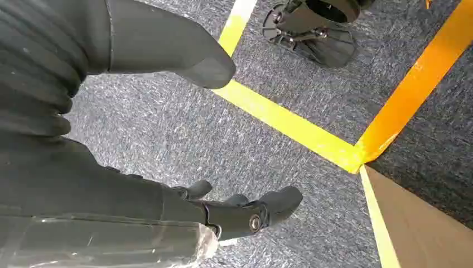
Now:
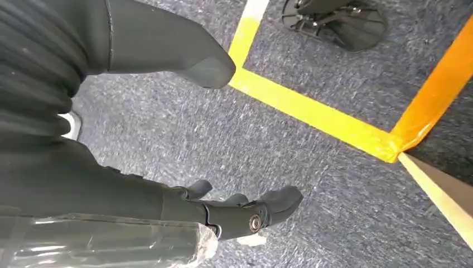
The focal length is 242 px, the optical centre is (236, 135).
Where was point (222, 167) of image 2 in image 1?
[199, 169]
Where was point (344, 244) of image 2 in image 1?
[309, 247]
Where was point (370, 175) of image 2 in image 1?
[335, 183]
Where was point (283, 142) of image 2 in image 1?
[258, 148]
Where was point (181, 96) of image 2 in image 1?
[163, 97]
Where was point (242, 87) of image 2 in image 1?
[222, 93]
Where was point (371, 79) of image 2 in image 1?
[340, 95]
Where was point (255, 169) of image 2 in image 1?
[230, 172]
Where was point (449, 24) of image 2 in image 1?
[409, 51]
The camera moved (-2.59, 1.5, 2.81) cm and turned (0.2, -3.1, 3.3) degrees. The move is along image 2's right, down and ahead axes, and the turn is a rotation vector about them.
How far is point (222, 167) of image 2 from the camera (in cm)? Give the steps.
In image 1: (199, 169)
Lens distortion: small
Without the rotation = (199, 169) rotated by (-0.2, 3.1, -3.3) degrees = (214, 171)
Shift in x = 214 − 222 = -8 px, too small to triangulate
Depth by eye ≈ 72.2 cm
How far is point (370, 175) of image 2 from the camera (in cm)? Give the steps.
In image 1: (335, 183)
Lens distortion: small
Without the rotation = (335, 183) rotated by (-0.2, 3.1, -3.3) degrees = (353, 179)
Shift in x = 353 − 370 = -17 px
Pixels from centre = 353 − 236 = 117 px
Depth = (focal length × move right − pixels from centre × move ahead) / shift = (242 × (-2.59) − 117 × 2.81) / (-17) = (-626.78 − 328.77) / (-17) = -955.55 / (-17) = 56.2 cm
